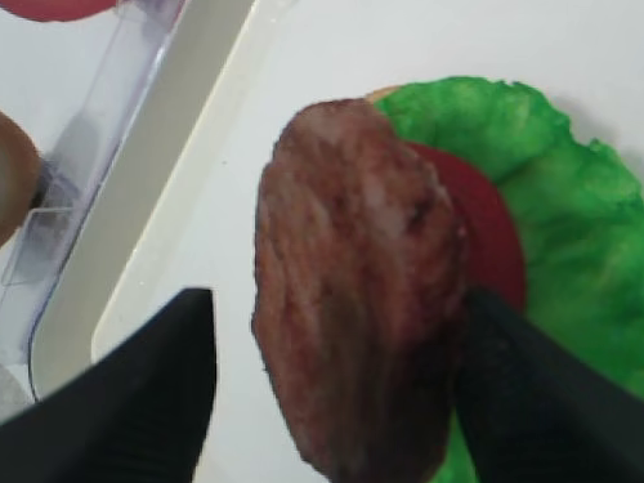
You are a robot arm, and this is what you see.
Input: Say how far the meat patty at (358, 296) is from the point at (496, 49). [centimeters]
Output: 11.2 centimeters
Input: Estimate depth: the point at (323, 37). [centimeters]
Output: 22.0 centimeters
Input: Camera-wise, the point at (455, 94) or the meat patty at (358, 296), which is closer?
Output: the meat patty at (358, 296)
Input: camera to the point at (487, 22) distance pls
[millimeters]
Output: 188 millimeters
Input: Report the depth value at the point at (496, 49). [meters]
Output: 0.187 meters
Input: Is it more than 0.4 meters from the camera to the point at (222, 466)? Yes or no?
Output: no
